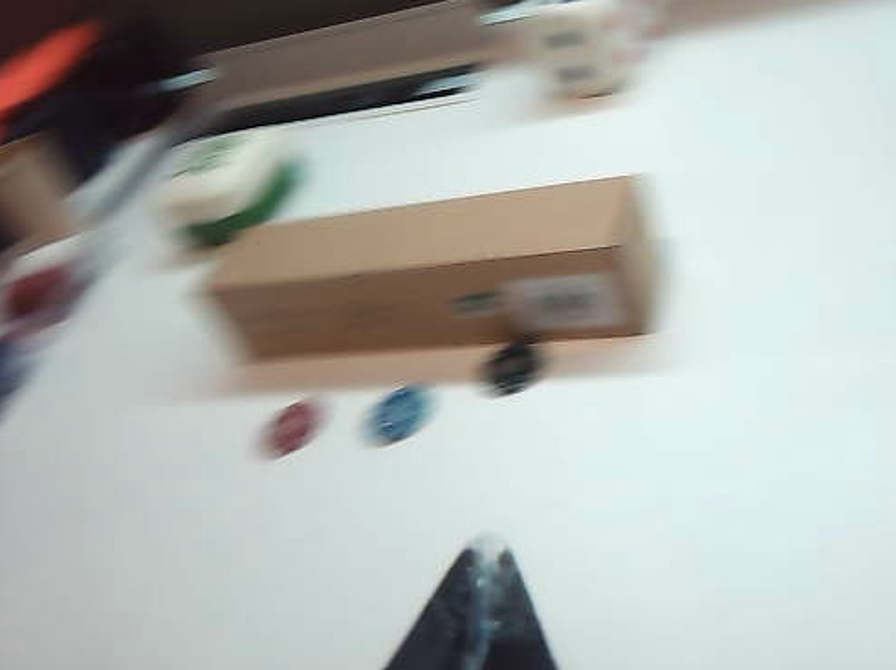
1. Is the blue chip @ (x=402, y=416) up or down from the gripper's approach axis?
In the tool frame, the vertical direction toward the blue chip @ (x=402, y=416) is down.
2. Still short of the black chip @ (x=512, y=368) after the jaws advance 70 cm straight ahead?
no
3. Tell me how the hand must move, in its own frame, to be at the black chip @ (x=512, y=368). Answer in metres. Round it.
Move 0.03 m left, 0.24 m down and 0.31 m forward.
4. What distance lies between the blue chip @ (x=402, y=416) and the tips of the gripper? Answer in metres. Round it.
Around 0.40 m, I'd say.
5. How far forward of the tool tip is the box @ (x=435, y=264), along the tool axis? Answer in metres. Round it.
About 0.33 m along the axis.
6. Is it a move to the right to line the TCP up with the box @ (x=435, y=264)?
no
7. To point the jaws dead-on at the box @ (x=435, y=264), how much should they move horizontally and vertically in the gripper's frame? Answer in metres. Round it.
The alignment correction needed for the box @ (x=435, y=264) in the end effector's frame is 0.07 m left and 0.18 m down.
